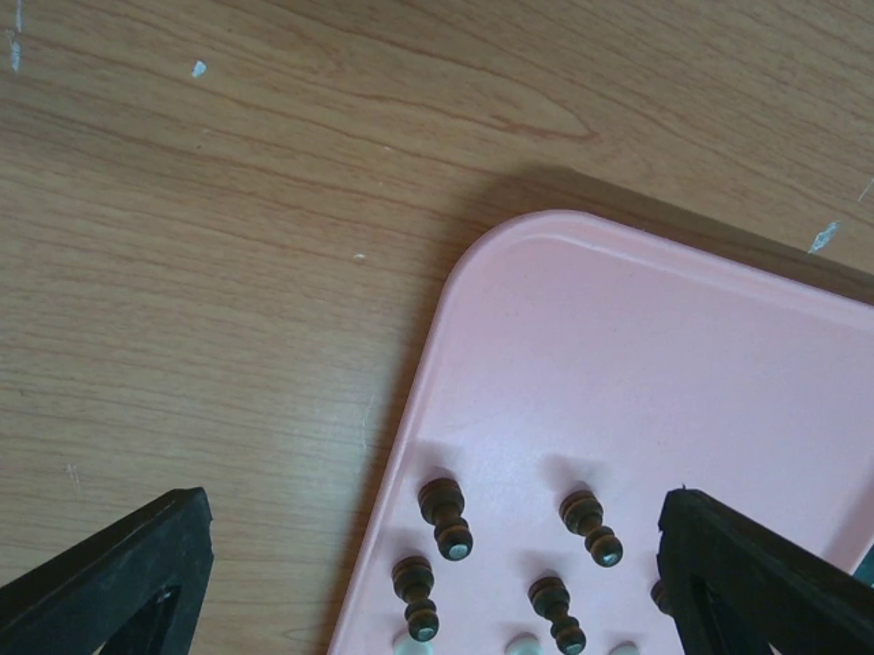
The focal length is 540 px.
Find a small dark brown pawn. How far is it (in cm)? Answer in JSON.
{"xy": [581, 511], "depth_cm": 19.7}
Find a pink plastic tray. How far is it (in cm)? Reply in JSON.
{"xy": [620, 360], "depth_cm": 18.5}
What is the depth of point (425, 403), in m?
0.173
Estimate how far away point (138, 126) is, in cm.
13.4
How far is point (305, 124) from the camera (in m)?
0.142
